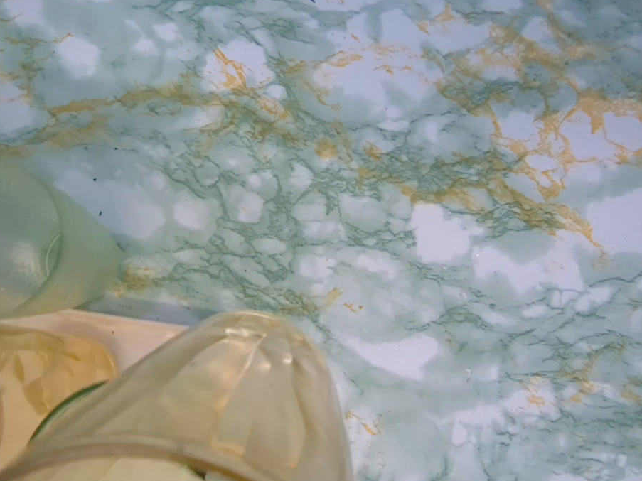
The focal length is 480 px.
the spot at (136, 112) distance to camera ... 36.2 cm
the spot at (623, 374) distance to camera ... 34.4 cm
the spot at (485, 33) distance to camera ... 38.4 cm
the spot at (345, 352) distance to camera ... 34.0 cm
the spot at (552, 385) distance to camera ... 34.1 cm
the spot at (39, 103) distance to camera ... 36.0 cm
